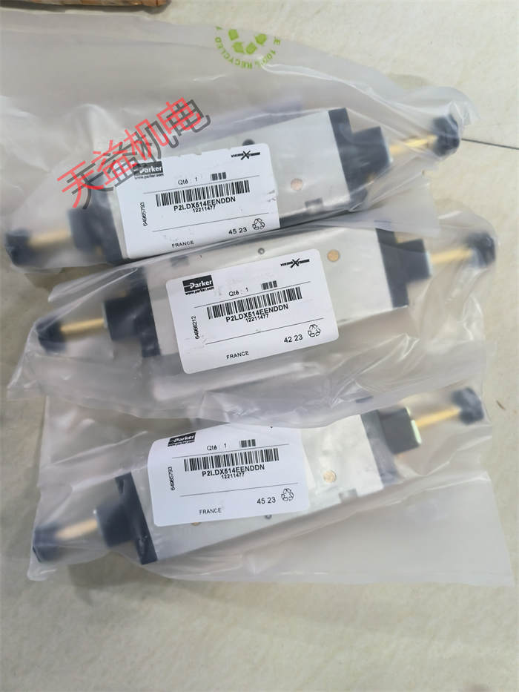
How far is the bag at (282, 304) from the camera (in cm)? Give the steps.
Edge pixels: (12, 385), (478, 283)
Real span ≈ 25.6 cm
Span in pixels = √((478 − 12)² + (385 − 283)²) = 477 px
Focal length ≈ 540 px
Depth = focal length × real span ÷ span in pixels = 540 × 25.6 ÷ 477 = 29.0 cm
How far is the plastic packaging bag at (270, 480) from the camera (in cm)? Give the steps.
Edge pixels: (39, 483), (493, 489)
Real span ≈ 26.3 cm
Span in pixels = √((493 − 39)² + (489 − 483)²) = 454 px
Depth = focal length × real span ÷ span in pixels = 540 × 26.3 ÷ 454 = 31.3 cm
